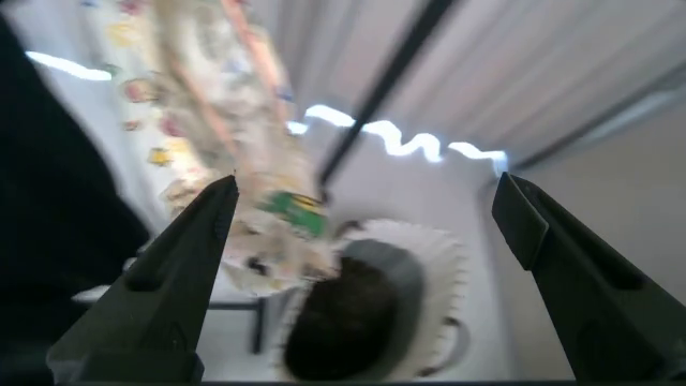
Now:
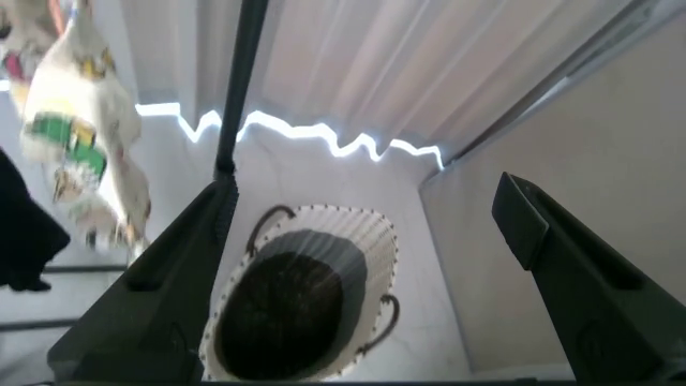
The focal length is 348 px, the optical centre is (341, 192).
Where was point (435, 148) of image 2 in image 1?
[499, 153]
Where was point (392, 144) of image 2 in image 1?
[451, 146]
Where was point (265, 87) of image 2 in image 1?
[331, 84]
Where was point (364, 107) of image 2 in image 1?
[429, 109]
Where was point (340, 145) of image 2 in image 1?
[400, 144]
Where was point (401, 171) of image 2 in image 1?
[459, 175]
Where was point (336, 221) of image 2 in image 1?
[399, 234]
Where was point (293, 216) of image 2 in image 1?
[360, 229]
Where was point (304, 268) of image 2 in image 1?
[359, 272]
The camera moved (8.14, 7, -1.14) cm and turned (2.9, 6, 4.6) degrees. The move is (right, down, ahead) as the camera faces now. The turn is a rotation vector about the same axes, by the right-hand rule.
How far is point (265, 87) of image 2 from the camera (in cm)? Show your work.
In image 1: (331, 84)
Lens distortion: small
With the camera's turn undone = (331, 84) rotated by (-2.9, -6, -4.6) degrees = (287, 105)
Disparity in x = 287 - 265 = 22 px
Pixels from centre = 287 - 341 = -54 px
Depth = (focal length · move right - pixels from centre · move ahead) / disparity = (348 · 8.14 - (-54) · (-1.14)) / 22 = (2832.72 - 61.56) / 22 = 2771.16 / 22 = 126.0 cm
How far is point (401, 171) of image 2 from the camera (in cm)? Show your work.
In image 1: (459, 175)
Lens distortion: small
With the camera's turn undone = (459, 175) rotated by (-2.9, -6, -4.6) degrees = (419, 185)
Disparity in x = 419 - 401 = 18 px
Pixels from centre = 419 - 341 = 78 px
Depth = (focal length · move right - pixels from centre · move ahead) / disparity = (348 · 8.14 - 78 · (-1.14)) / 18 = (2832.72 - (-88.92)) / 18 = 2921.64 / 18 = 162.3 cm
